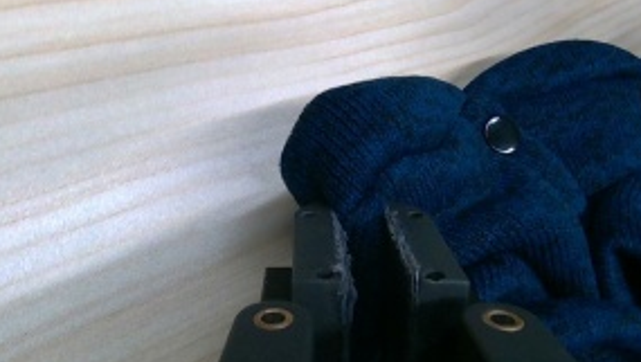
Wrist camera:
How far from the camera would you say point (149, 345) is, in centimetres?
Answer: 11 centimetres.
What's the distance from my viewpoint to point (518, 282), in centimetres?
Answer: 10 centimetres.
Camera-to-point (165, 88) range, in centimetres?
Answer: 13 centimetres.
